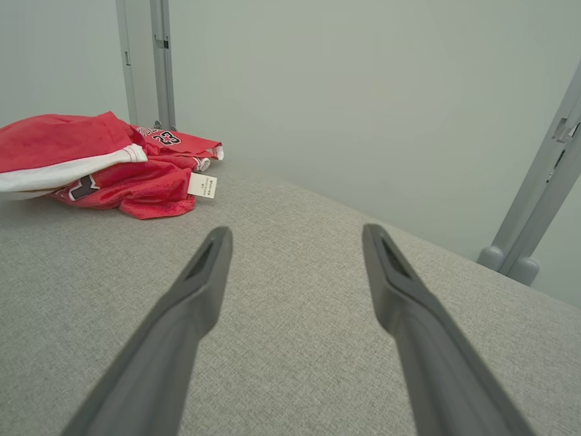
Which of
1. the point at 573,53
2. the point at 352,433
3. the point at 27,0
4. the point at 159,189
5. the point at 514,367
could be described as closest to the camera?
the point at 352,433

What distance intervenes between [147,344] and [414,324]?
0.06 meters

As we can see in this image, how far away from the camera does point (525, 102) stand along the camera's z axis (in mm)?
540

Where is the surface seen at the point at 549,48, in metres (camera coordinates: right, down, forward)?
(0.402, -0.263, 0.495)

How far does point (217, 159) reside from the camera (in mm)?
537

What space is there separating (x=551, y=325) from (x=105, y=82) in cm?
98.7

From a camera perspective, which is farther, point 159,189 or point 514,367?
point 159,189

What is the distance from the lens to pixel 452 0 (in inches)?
21.15

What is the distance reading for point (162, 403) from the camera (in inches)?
2.46

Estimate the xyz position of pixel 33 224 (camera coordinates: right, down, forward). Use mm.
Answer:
(-278, 7, 344)

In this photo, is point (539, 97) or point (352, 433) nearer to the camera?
point (352, 433)

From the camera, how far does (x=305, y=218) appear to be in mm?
405

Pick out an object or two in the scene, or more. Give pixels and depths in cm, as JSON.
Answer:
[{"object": "metal post", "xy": [579, 124], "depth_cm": 51.6}]

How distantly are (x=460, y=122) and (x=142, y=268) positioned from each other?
0.58 m

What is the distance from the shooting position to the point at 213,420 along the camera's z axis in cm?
19.5

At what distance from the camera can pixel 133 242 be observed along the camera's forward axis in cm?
33.1

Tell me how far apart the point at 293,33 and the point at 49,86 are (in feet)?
1.81

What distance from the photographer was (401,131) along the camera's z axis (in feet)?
2.17
